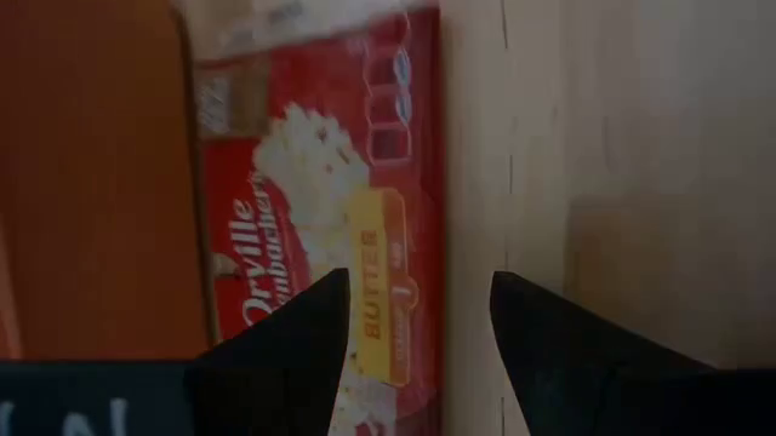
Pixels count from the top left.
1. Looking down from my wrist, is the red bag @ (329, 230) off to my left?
yes
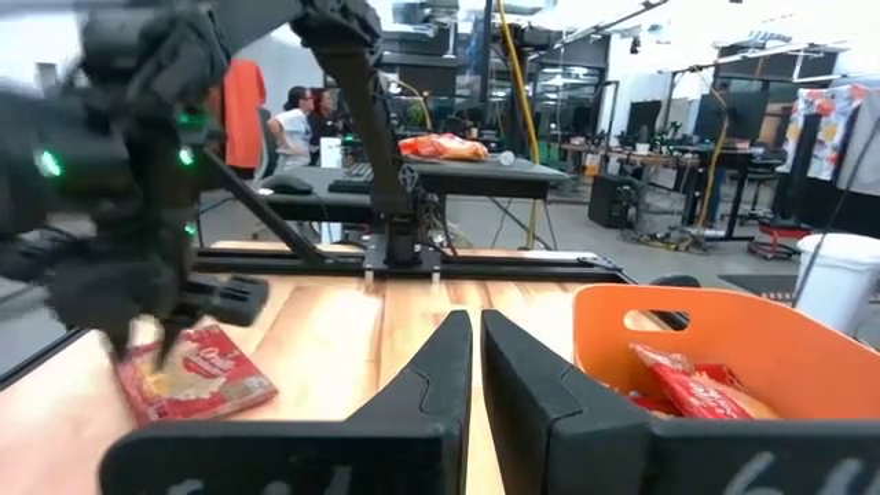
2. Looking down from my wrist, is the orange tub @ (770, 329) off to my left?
no
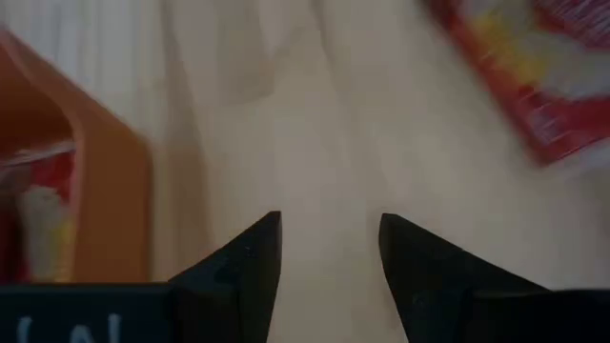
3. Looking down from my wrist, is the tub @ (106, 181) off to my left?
yes
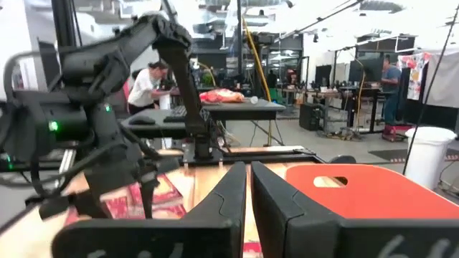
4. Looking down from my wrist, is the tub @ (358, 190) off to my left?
no
